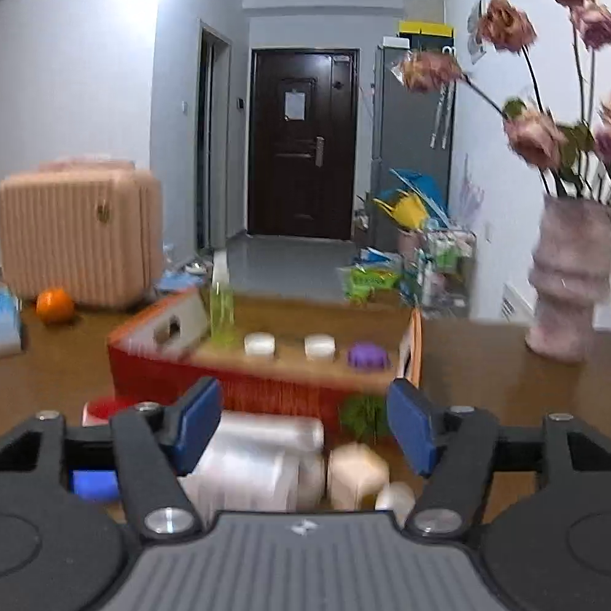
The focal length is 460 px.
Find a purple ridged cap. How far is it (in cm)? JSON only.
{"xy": [368, 357], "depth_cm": 58.0}
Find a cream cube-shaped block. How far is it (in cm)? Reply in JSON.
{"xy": [357, 475], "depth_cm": 32.6}
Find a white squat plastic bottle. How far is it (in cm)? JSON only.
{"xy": [253, 457], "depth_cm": 30.7}
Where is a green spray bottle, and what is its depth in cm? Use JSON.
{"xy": [220, 312], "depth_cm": 62.1}
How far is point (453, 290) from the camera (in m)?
2.24
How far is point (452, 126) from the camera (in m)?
2.96
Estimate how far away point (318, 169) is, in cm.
492.8
